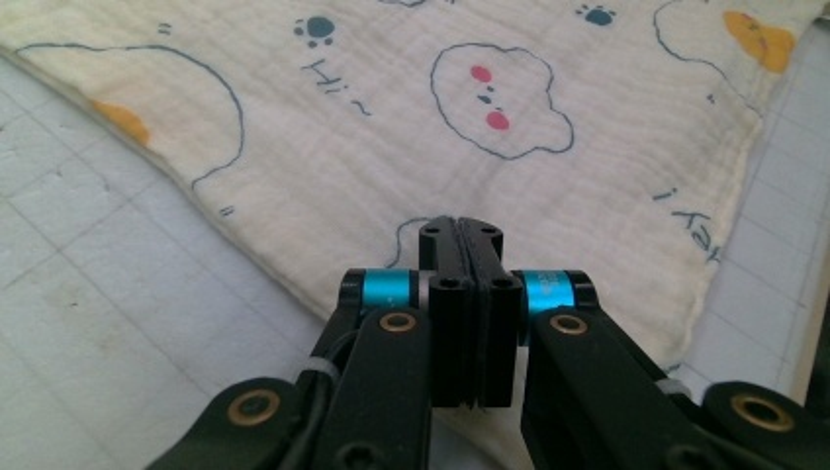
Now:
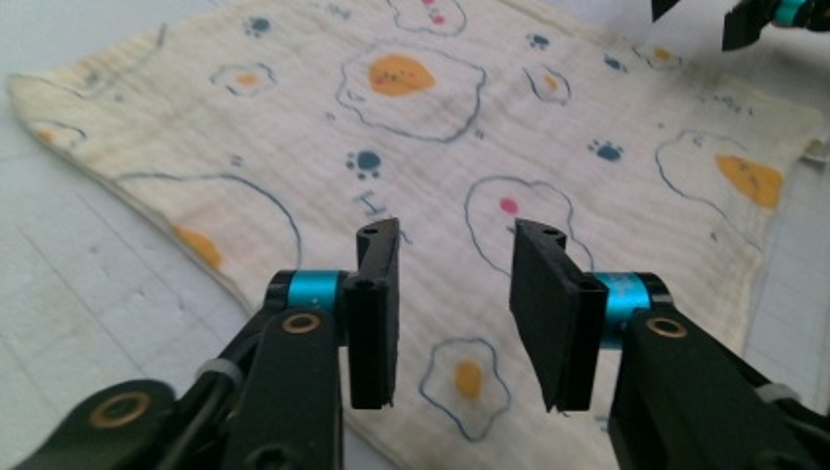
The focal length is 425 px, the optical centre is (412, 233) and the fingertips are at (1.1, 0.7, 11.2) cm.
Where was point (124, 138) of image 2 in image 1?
[28, 5]
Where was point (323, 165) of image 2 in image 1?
[268, 32]
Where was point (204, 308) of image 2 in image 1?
[132, 187]
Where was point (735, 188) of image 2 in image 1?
[741, 49]
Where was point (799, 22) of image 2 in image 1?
out of view
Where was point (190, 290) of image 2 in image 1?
[116, 170]
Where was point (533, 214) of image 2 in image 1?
[507, 82]
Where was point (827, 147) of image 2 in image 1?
out of view
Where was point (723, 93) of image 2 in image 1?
out of view
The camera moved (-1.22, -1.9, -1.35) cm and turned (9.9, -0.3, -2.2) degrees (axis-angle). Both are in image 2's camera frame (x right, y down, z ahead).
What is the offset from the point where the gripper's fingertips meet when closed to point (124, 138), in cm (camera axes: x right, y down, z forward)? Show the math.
Same point in image 1: (28, 5)
Lens distortion: small
Corrected for the turn = (28, 5) rotated by (-9.9, 0.3, 2.2) degrees = (67, 80)
Disparity in y = 80 - 138 = -58 px
Pixels from centre = 80 - 233 = -153 px
Depth = (focal length * move down - pixels from centre * move ahead) / disparity = (425 * (-1.9) - (-153) * (-1.35)) / (-58) = (-807.5 - 206.55) / (-58) = -1014.05 / (-58) = 17.5 cm
Right of the camera ≈ -12.0 cm
Down from the camera ≈ -4.0 cm
From the fingertips = (right, down, depth) - fingertips = (-12.0, -4.0, 17.5) - (1.1, 0.7, 11.2) = (-13.1, -4.7, 6.3) cm
Would the fingertips close on that exact spot? no
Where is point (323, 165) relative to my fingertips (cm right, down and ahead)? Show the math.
Same point in image 1: (268, 32)
Lens distortion: small
Corrected for the turn = (268, 32) rotated by (-9.9, 0.3, 2.2) degrees = (285, 111)
Disparity in y = 111 - 165 = -54 px
Pixels from centre = 111 - 233 = -122 px
Depth = (focal length * move down - pixels from centre * move ahead) / disparity = (425 * (-1.9) - (-122) * (-1.35)) / (-54) = (-807.5 - 164.7) / (-54) = -972.2 / (-54) = 18.0 cm
Right of the camera = (x - centre x) * depth / focal length = (323 - 412) * 18.0 / 425 = -3.8 cm
Down from the camera = (y - centre y) * depth / focal length = (165 - 233) * 18.0 / 425 = -2.9 cm
From the fingertips = (right, down, depth) - fingertips = (-3.8, -2.9, 18.0) - (1.1, 0.7, 11.2) = (-4.9, -3.6, 6.8) cm
Would the fingertips close on that exact spot? no
